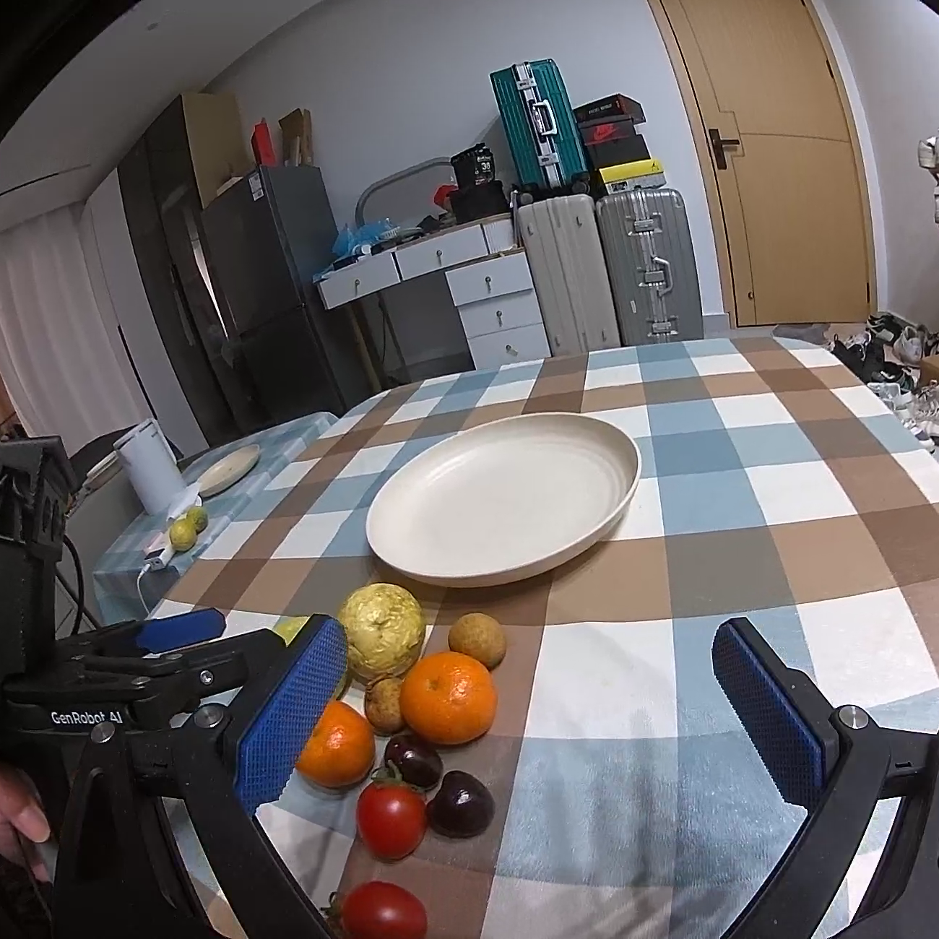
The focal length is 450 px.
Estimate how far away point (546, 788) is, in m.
0.156
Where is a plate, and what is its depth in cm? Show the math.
Position in the image: (511, 497)
Edges: (370, 546), (640, 456)
Size in the image = sqrt((640 - 370)^2 + (546 - 456)^2) = 285 px
Actual size: about 19.9 cm
Distance = focal length * actual size / size in the image = 450 * 19.9 / 285 = 31.4 cm
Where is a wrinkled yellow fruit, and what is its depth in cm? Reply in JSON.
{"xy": [383, 617], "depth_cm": 20.9}
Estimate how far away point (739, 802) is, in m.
0.128
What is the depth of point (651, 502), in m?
0.299
